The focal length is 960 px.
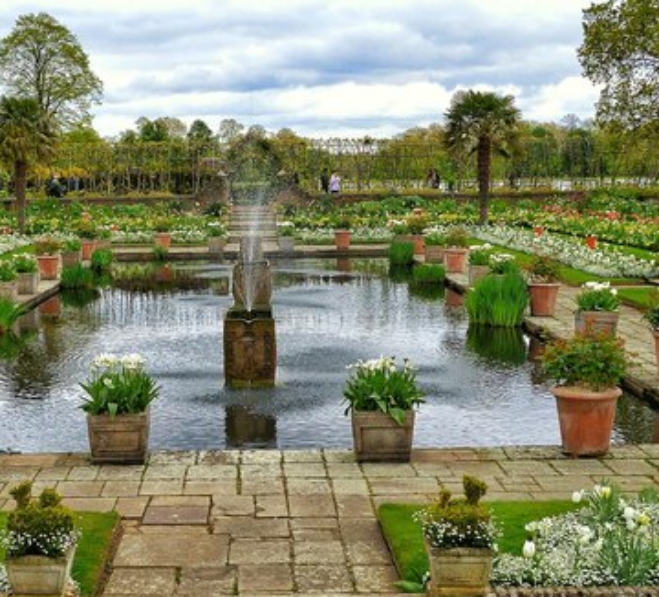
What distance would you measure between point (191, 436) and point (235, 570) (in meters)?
3.72

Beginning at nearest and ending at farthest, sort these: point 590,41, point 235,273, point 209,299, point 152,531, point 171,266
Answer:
point 152,531 → point 235,273 → point 209,299 → point 171,266 → point 590,41

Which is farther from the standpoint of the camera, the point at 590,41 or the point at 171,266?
the point at 590,41

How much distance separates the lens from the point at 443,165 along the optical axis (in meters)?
51.6

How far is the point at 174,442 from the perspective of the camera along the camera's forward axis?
9.20m

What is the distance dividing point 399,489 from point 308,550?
141 centimetres

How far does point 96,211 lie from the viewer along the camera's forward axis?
39.6 m

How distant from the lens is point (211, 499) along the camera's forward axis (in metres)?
7.12

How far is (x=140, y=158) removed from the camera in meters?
47.0

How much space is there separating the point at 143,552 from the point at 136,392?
7.20 feet

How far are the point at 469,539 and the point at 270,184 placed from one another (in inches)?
1762

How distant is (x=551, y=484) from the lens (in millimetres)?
7525

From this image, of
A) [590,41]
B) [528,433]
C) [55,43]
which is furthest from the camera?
[55,43]

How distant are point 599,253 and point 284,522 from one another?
1661 cm

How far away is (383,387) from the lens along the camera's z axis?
26.5ft

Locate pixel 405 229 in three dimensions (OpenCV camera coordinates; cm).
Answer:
(218, -199, 2819)

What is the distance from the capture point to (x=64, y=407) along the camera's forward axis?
34.4 ft

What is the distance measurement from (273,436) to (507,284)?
6.85 metres

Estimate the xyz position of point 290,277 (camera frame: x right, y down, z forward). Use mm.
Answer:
(-995, -523, 23951)

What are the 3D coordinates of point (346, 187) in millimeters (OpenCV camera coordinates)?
(893, -5933, 51765)

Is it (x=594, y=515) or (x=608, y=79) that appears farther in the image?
(x=608, y=79)

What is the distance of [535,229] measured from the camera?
31225mm

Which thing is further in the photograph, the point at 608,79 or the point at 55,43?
the point at 55,43
